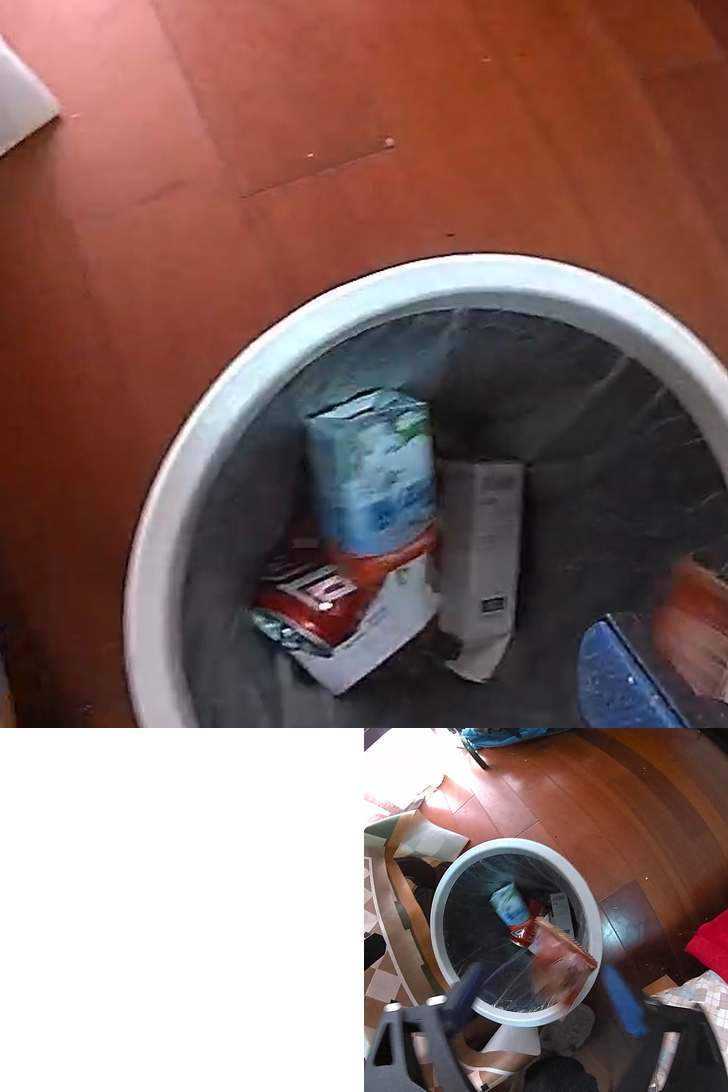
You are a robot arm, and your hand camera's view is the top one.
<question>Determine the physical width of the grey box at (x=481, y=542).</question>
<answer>1.9 in</answer>
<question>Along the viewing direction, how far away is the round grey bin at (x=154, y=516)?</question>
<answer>9.0 in</answer>
